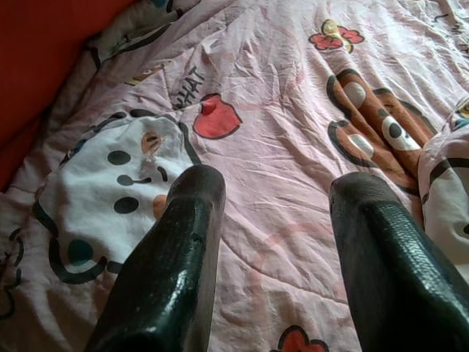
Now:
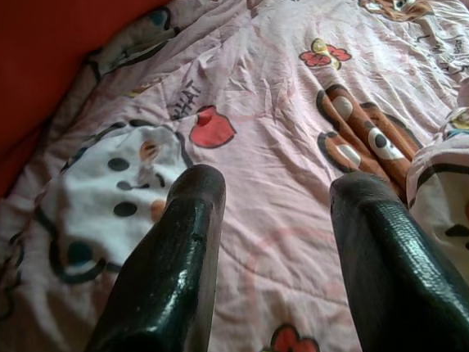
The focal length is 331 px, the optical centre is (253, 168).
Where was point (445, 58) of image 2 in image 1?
[465, 39]
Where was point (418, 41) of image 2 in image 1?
[436, 21]
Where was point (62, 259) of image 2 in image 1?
[62, 257]
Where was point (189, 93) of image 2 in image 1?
[192, 81]
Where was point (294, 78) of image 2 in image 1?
[303, 63]
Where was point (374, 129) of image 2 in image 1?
[388, 118]
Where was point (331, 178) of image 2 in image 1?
[342, 171]
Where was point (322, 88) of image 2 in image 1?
[332, 74]
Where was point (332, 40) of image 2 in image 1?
[344, 21]
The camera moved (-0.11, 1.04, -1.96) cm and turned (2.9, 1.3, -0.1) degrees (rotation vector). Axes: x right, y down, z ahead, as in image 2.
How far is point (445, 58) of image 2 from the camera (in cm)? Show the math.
Match in image 1: (465, 39)
Lens distortion: small
With the camera's turn undone = (465, 39) rotated by (-2.9, -1.3, 0.1) degrees = (451, 60)
Shift in x = 451 - 445 = 6 px, too small to triangulate
Estimated depth ≈ 63.2 cm
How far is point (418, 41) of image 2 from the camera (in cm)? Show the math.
Match in image 1: (436, 21)
Lens distortion: small
With the camera's turn undone = (436, 21) rotated by (-2.9, -1.3, 0.1) degrees = (423, 43)
Shift in x = 423 - 418 = 5 px, too small to triangulate
Estimated depth ≈ 67.2 cm
